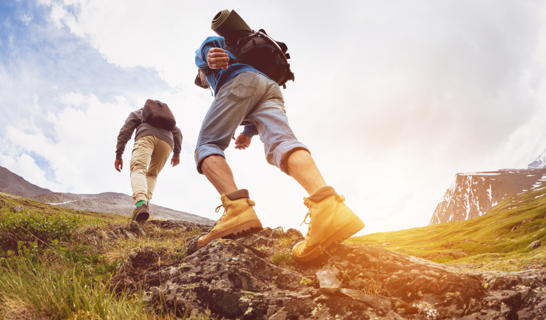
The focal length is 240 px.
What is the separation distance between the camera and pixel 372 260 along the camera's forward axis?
2.03 meters

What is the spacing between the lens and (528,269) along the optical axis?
1.78 meters

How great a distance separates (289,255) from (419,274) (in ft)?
3.96

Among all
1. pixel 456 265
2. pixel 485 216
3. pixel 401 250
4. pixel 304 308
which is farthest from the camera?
pixel 485 216

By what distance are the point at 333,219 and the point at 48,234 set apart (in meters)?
4.11

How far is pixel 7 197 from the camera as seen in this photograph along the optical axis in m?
11.8

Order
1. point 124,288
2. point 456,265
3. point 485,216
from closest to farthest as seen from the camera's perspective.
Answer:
1. point 124,288
2. point 456,265
3. point 485,216

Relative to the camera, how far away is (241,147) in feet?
12.8

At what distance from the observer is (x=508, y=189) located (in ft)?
222

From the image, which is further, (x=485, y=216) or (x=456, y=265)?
(x=485, y=216)

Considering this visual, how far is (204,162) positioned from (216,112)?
605mm

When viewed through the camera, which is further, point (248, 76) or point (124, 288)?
point (248, 76)

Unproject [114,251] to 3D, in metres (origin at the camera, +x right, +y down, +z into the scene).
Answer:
(-1.85, 1.07, 2.80)

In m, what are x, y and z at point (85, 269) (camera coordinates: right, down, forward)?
(-1.68, 0.98, 2.13)

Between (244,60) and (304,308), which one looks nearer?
(304,308)

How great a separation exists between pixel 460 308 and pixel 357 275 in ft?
2.20

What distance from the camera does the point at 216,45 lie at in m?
3.03

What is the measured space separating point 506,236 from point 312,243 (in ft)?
24.5

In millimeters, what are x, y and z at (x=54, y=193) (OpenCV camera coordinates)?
(-26855, 4165, 29391)

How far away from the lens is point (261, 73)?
9.87 ft

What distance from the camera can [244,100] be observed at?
279 cm

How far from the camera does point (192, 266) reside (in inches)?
85.0

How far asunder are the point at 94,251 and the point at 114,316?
6.91ft
